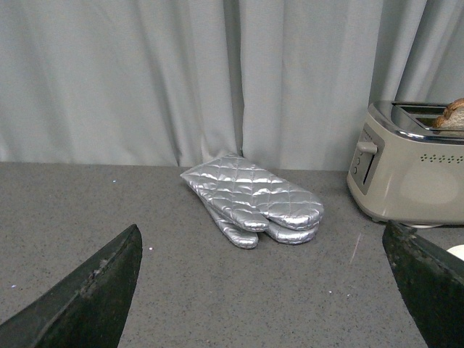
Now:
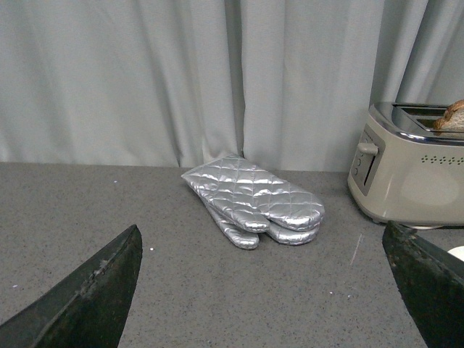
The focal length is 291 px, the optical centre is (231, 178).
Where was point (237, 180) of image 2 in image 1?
[236, 180]
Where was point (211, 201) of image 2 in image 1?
[210, 200]
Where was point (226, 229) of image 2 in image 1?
[225, 228]
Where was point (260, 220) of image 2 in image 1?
[259, 220]
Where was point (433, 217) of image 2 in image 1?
[433, 216]
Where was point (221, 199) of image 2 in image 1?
[220, 198]
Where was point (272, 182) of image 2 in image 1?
[271, 181]
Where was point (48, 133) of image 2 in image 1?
[46, 133]
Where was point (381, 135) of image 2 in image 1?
[380, 133]
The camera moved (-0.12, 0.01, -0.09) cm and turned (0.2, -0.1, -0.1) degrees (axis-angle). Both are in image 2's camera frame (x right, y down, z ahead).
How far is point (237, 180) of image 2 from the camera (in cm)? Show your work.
In image 1: (236, 180)
Lens distortion: small
Without the rotation = (236, 180) rotated by (-0.2, 0.1, 0.1) degrees = (237, 181)
Shift in y = 181 − 180 = 1 px, too small to triangulate
Depth ≈ 58.5 cm
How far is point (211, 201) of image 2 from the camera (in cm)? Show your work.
In image 1: (210, 200)
Lens distortion: small
Without the rotation = (210, 200) rotated by (-0.2, 0.1, 0.1) degrees = (210, 201)
Shift in x = 210 − 211 = -1 px, too small to triangulate
Depth ≈ 52.4 cm
